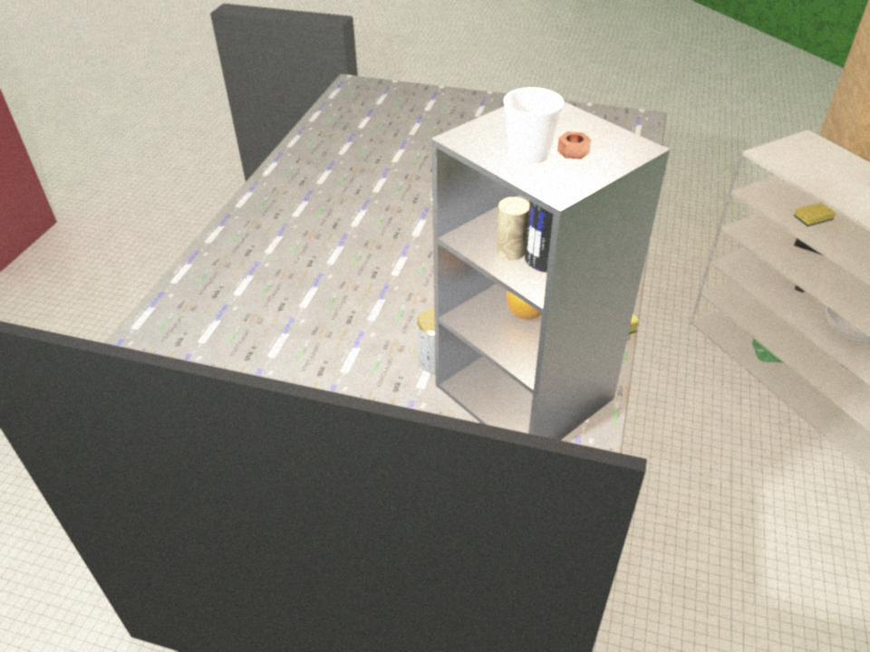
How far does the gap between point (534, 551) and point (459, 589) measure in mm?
198

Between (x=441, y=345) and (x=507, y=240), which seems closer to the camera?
(x=507, y=240)

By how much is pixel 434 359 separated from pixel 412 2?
4.147 meters

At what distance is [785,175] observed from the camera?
2.073 meters

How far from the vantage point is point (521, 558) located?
1.099m

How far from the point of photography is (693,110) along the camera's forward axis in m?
3.777

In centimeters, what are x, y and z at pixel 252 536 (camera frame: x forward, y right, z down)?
(129.3, -31.3, 36.1)

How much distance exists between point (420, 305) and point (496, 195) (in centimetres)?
42.0

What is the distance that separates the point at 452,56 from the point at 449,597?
3.638 m

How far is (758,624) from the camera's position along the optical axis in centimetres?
183.1

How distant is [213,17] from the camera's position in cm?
265.2

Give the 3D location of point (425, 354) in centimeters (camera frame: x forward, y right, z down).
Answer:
(139.9, -1.8, 5.3)

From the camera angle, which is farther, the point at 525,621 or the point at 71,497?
the point at 71,497

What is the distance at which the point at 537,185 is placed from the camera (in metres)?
0.971

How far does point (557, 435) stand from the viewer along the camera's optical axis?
1291 mm

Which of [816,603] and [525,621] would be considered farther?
[816,603]

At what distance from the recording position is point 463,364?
141.8 cm
